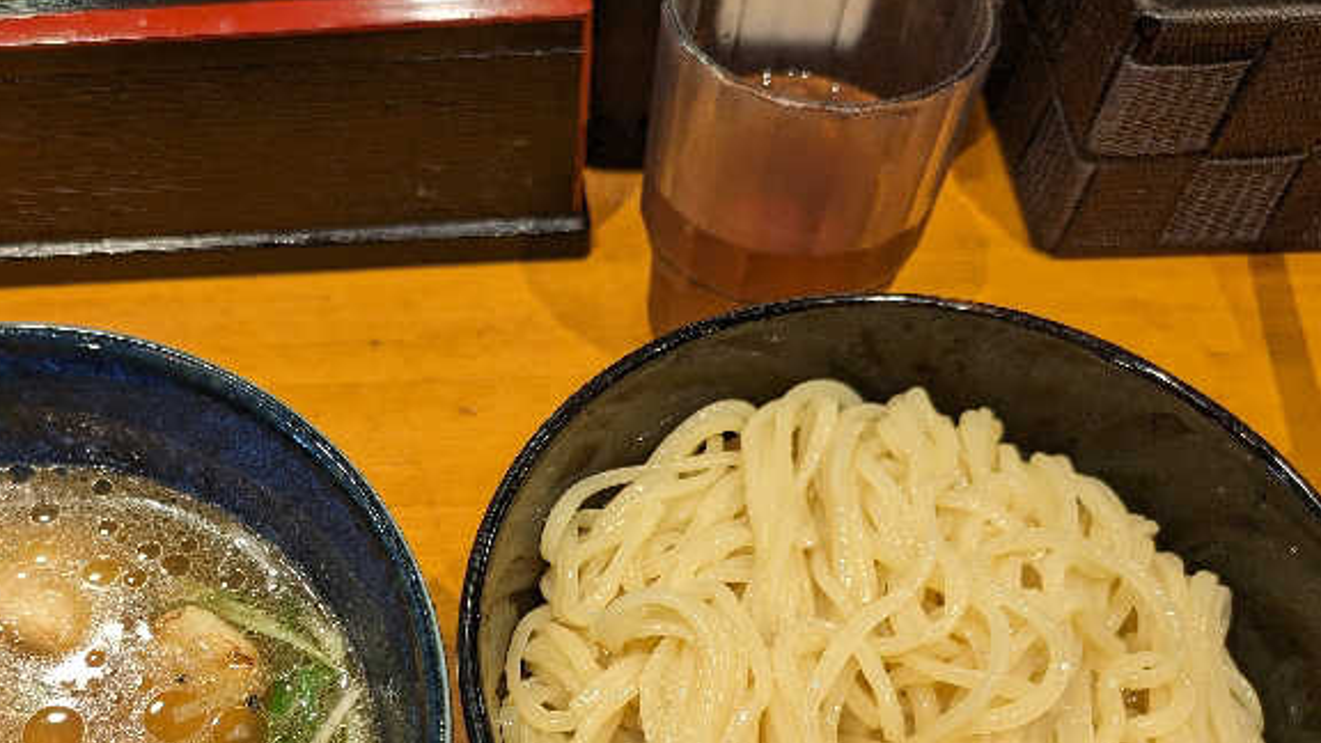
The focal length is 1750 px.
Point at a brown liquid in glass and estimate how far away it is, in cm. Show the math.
Position in the image: (783, 212)
Edge pixels: (652, 315), (881, 141)
Size in the image = √((881 − 652)² + (315 − 141)²) = 288 px
Physical size ≈ 7.3 cm
Distance from the camera = focal length × physical size ÷ size in the image = 1750 × 7.3 ÷ 288 = 44.4 cm
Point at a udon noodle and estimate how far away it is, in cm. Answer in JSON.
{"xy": [888, 739], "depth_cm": 33.6}
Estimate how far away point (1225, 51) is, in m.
0.418
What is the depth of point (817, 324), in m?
0.363
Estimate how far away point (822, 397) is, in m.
0.368
